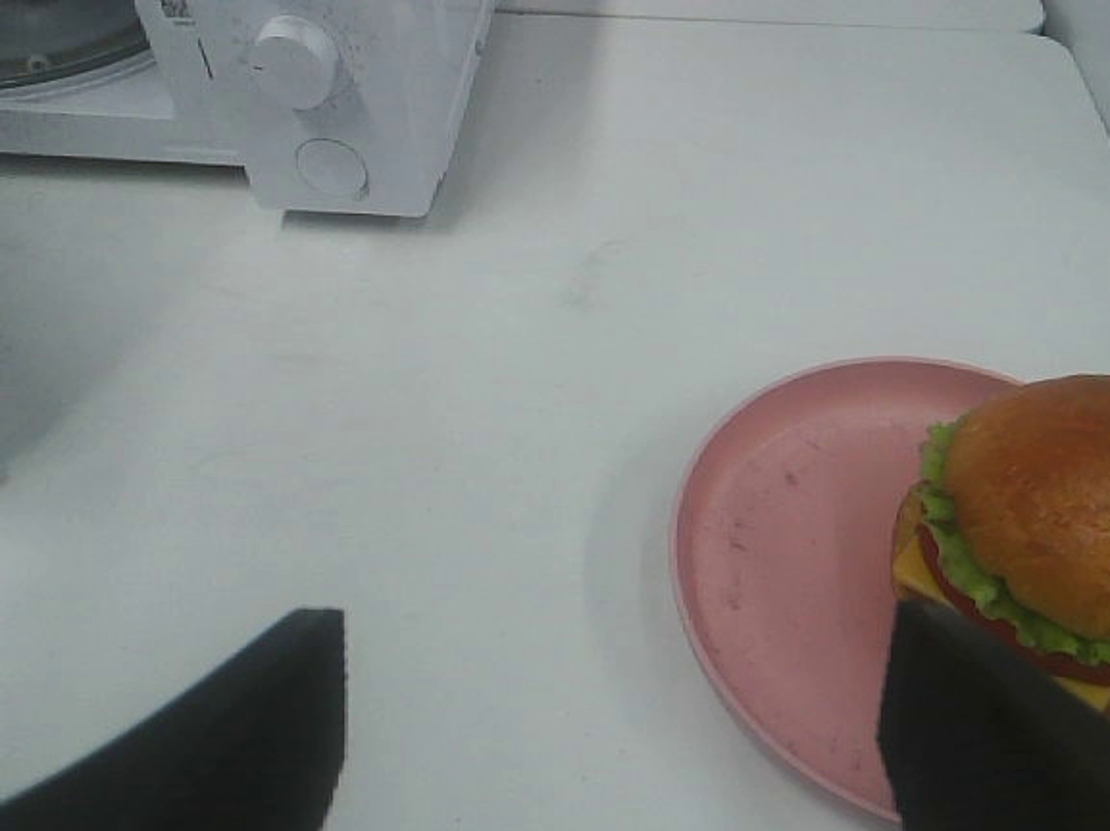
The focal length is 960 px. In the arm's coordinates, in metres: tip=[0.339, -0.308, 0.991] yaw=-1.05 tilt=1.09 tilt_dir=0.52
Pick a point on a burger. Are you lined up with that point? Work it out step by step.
Burger: pixel (1072, 547)
Going straight down, the gripper lands: below the picture
Gap right in the picture: about 0.148 m
Gap up in the picture: about 0.115 m
Picture right, in the arm's axes = (cos(yaw), sin(yaw)) = (cos(-1.05), sin(-1.05)) = (0.498, -0.867)
Picture up, in the arm's axes = (-sin(yaw), cos(yaw)) = (0.867, 0.498)
Move = gap right * picture right + gap up * picture up = 0.148 * (0.498, -0.867) + 0.115 * (0.867, 0.498) = (0.173, -0.071) m
Goal = tip + move = (0.339, -0.308) + (0.173, -0.071) = (0.512, -0.379) m
Length of the move = sqrt(0.173^2 + (-0.071)^2) = 0.187 m
Lined up (within 0.02 m)? 0.187 >= 0.02, so no
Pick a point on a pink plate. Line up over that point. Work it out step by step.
Pink plate: pixel (789, 558)
Going straight down, the gripper lands: below the picture
Gap right in the picture: about 0.077 m
Gap up in the picture: about 0.163 m
Picture right, in the arm's axes = (cos(yaw), sin(yaw)) = (cos(-1.05), sin(-1.05)) = (0.498, -0.867)
Picture up, in the arm's axes = (-sin(yaw), cos(yaw)) = (0.867, 0.498)
Move = gap right * picture right + gap up * picture up = 0.077 * (0.498, -0.867) + 0.163 * (0.867, 0.498) = (0.180, 0.014) m
Goal = tip + move = (0.339, -0.308) + (0.180, 0.014) = (0.519, -0.294) m
Length of the move = sqrt(0.180^2 + 0.014^2) = 0.181 m
Lined up before moving (within 0.02 m)? 0.181 >= 0.02, so no
